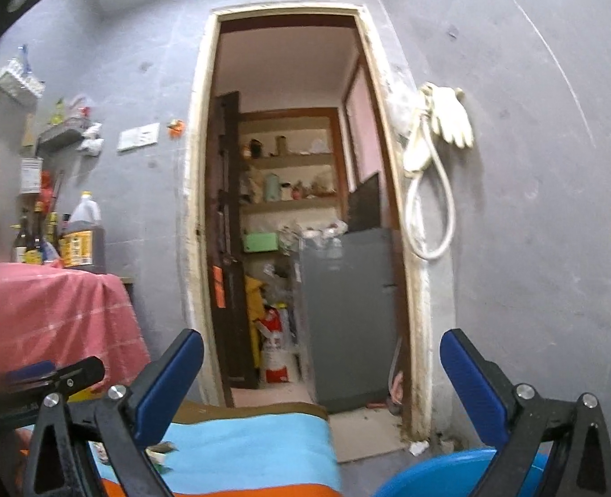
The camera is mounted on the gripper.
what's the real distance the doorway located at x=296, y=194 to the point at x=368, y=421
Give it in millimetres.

1683 mm.

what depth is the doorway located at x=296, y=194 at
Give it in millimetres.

2157 mm.

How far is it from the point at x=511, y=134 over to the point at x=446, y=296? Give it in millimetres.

552 mm.

